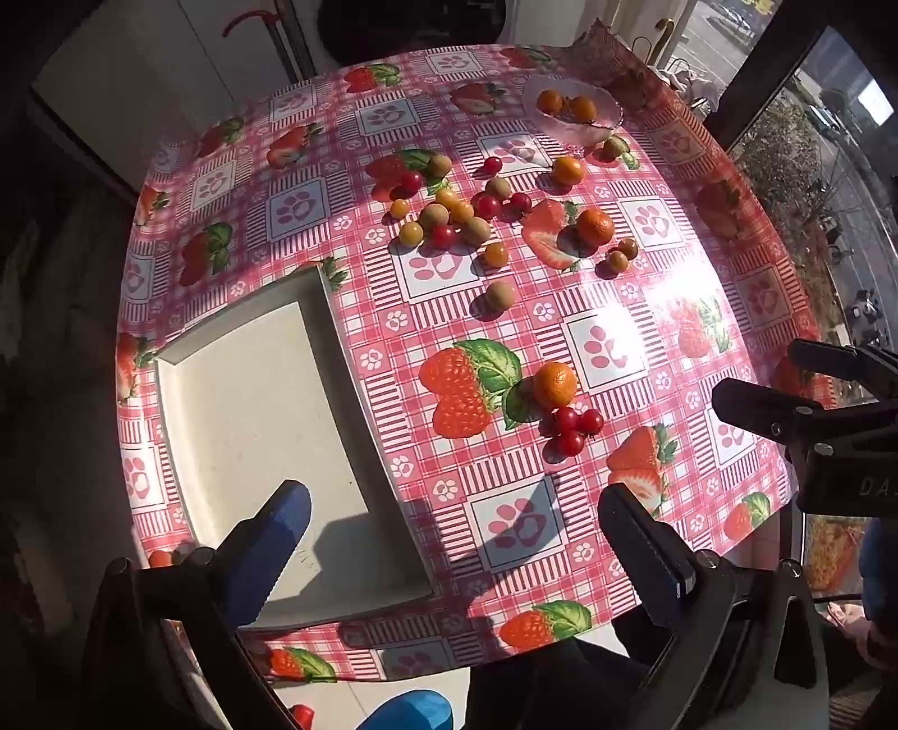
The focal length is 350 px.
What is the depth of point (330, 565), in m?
0.265
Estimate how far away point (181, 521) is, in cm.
26.3
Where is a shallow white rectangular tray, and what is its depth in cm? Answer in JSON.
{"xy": [260, 396], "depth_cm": 28.9}
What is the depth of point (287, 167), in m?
0.336
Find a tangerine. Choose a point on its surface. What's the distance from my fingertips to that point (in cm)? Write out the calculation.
Where the fingertips would meet: at (451, 473), depth ≈ 13.1 cm
Tangerine: at (553, 381), depth ≈ 26.0 cm
Ahead = object depth − fingertip depth = 26.0 − 13.1 = 12.9 cm
Right of the fingertips ≈ 7.9 cm
Down from the fingertips ≈ -3.6 cm
Straight-line distance = √(ahead² + right² + down²) = √(12.9² + 7.9² + (-3.6)²) = 15.5 cm
